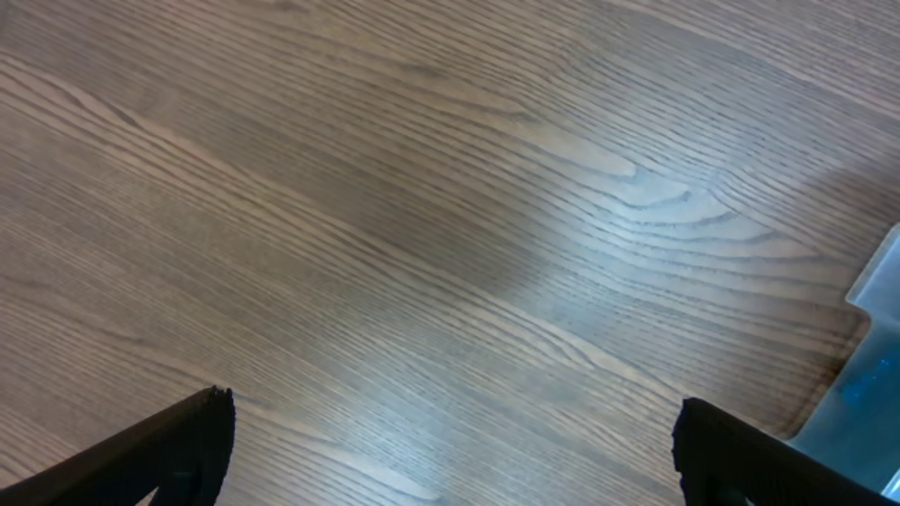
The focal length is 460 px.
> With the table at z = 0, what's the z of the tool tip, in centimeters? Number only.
23.3
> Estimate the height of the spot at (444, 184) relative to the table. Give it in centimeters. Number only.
0.0
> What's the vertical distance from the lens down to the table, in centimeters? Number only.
32.2
